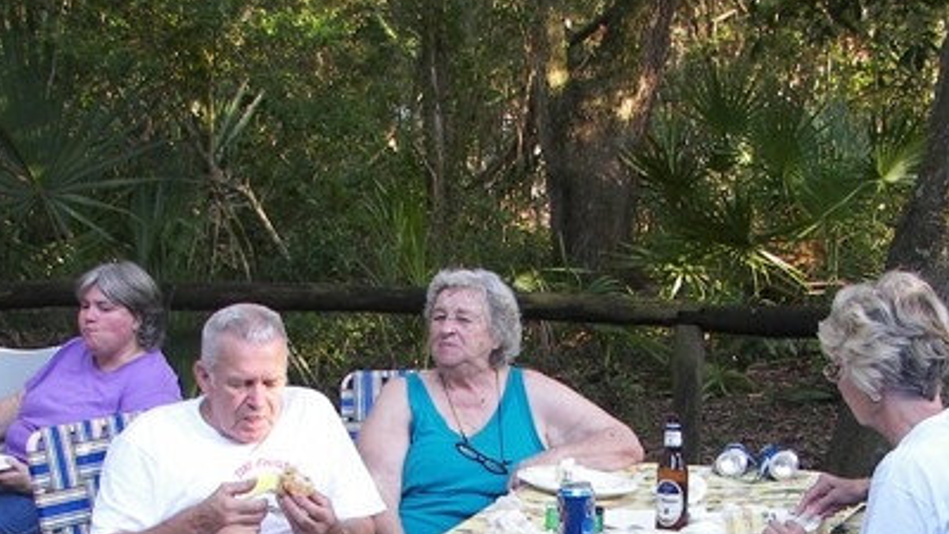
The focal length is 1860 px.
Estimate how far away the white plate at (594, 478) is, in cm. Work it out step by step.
Endpoints: (516, 474), (637, 487)
Real span ≈ 29.4 cm
Span in pixels = √((637 - 516)² + (487 - 474)²) = 122 px
Depth = focal length · real span / span in pixels = 1860 · 29.4 / 122 = 448.2 cm
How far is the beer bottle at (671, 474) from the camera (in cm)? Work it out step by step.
Endpoints: (672, 419), (671, 530)
Real span ≈ 23.5 cm
Span in pixels = √((672 - 671)² + (530 - 419)²) = 111 px
Depth = focal length · real span / span in pixels = 1860 · 23.5 / 111 = 393.8 cm
